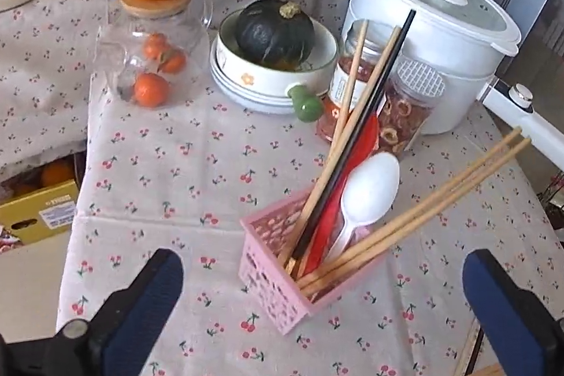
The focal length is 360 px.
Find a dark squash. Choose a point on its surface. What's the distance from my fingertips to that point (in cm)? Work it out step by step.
Where the fingertips would meet: pixel (320, 247), depth ≈ 13.1 cm
Dark squash: pixel (274, 34), depth ≈ 38.1 cm
Ahead = object depth - fingertip depth = 38.1 - 13.1 = 25.0 cm
Right of the fingertips ≈ -5.2 cm
Down from the fingertips ≈ -16.9 cm
Distance = sqrt(ahead^2 + right^2 + down^2) = sqrt(25.0^2 + (-5.2)^2 + (-16.9)^2) = 30.6 cm
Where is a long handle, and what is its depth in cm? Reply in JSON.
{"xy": [540, 133], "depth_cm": 40.3}
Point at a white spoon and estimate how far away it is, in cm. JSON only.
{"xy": [369, 191], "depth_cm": 23.3}
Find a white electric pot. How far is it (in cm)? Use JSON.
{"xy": [430, 23], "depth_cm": 34.4}
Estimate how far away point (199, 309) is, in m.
0.26
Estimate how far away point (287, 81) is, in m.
0.38
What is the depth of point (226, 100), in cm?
42.6
